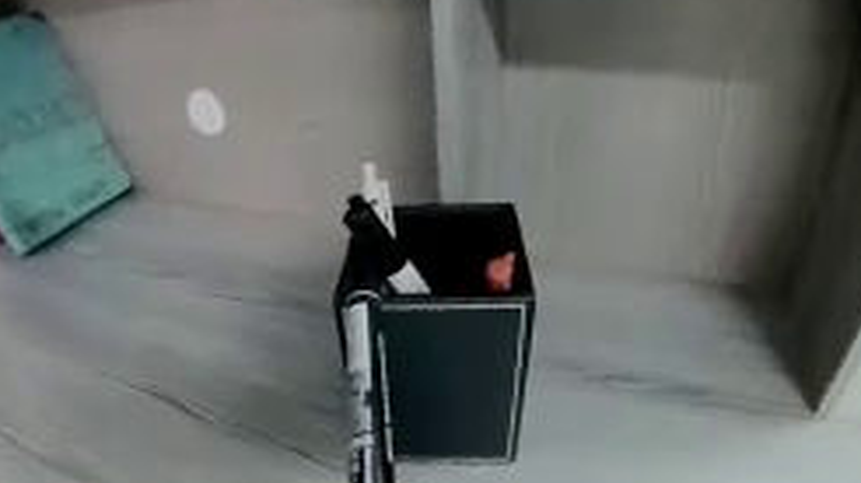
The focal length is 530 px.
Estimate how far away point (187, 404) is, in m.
0.335
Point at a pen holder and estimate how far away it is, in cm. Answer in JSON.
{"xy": [460, 344], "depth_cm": 23.0}
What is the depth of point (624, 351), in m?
0.335
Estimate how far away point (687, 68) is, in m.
0.319
